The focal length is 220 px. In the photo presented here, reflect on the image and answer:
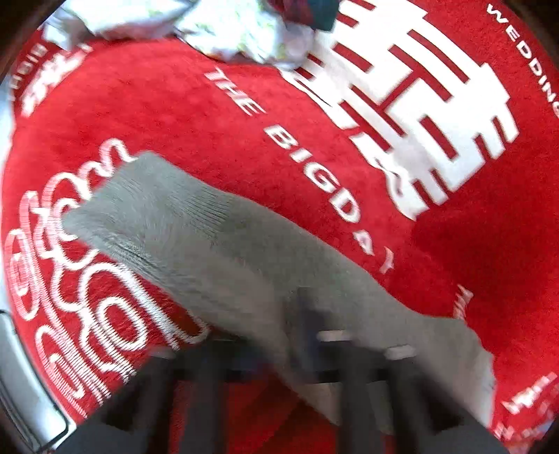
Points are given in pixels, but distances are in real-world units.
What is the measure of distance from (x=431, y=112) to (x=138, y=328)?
395mm

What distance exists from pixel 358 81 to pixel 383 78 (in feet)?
0.143

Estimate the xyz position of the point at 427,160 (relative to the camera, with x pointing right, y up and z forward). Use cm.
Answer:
(23.2, 12.4, 26.7)

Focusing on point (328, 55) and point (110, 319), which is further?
point (328, 55)

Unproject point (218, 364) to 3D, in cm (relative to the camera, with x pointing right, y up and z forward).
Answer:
(-2.1, -4.3, 6.3)

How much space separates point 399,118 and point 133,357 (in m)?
0.394

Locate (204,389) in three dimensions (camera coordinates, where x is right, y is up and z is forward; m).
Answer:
(-0.022, -0.044, 0.048)

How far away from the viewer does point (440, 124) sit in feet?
0.735

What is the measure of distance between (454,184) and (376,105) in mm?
179

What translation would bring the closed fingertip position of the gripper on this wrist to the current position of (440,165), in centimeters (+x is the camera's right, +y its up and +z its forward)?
(25.2, 15.1, 12.7)

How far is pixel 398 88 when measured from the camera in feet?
0.764

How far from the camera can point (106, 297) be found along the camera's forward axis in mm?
69

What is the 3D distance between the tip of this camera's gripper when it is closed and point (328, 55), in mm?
378

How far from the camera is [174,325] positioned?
79mm

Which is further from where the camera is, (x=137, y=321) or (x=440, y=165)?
(x=440, y=165)

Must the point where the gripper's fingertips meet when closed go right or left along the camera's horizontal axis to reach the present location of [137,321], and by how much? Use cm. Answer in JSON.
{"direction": "left", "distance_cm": 6.1}

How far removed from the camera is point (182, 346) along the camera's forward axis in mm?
77

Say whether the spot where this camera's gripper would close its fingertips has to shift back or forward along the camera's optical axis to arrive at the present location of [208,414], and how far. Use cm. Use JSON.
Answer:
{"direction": "back", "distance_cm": 9.1}

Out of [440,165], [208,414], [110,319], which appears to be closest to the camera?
[208,414]

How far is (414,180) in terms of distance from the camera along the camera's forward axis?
0.267 meters

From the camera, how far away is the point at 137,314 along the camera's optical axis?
7.3 centimetres

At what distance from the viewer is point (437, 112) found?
21.7 cm

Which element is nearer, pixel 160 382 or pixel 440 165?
pixel 160 382

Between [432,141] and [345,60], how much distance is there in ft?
0.630

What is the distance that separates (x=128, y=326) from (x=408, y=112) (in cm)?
39.0

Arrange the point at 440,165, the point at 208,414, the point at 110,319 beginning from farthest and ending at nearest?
the point at 440,165 → the point at 110,319 → the point at 208,414

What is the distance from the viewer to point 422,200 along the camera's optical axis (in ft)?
0.847
